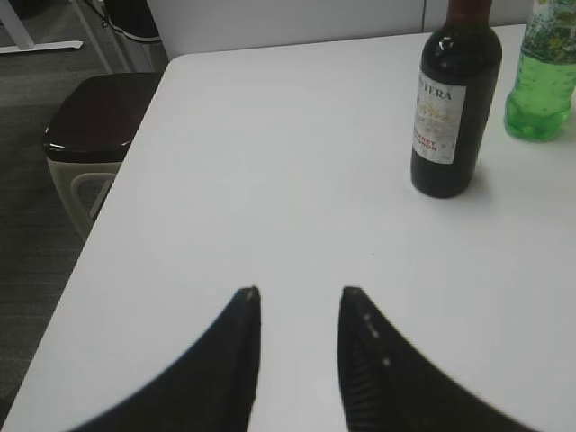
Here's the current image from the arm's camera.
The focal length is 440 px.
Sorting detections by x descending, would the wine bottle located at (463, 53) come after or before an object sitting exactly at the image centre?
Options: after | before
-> before
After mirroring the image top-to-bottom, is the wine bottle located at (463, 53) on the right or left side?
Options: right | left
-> right
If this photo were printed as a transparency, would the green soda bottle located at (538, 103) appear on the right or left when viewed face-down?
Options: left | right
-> left
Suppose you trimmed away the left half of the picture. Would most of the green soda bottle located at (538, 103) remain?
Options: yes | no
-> yes
